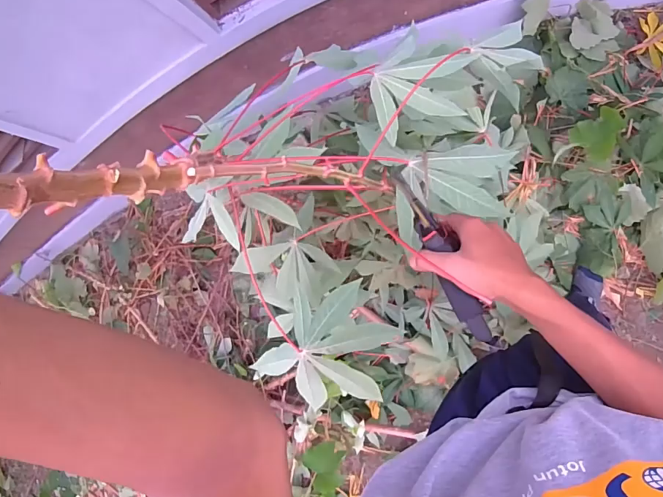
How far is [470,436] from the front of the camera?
0.33 m

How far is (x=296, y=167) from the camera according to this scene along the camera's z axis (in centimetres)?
41.7

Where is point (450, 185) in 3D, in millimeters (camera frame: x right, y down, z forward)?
(143, -79, 532)

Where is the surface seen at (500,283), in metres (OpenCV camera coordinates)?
(0.150, 0.031, 0.382)

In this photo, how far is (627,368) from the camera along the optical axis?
308 mm

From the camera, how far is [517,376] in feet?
1.52

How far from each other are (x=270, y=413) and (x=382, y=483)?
5.33 inches

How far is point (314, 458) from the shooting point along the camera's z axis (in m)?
1.37

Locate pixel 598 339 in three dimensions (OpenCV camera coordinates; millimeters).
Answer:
(227, 77, 331)

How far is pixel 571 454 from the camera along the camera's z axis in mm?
238

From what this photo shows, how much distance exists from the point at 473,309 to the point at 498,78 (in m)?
0.30

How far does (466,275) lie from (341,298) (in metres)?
0.29

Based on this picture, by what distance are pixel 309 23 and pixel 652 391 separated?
3.876 feet

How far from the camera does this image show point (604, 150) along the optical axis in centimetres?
113.1

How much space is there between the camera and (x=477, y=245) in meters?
0.41

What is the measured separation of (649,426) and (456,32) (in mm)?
1225

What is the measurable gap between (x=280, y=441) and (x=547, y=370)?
0.27 meters

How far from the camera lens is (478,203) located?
51.4 cm
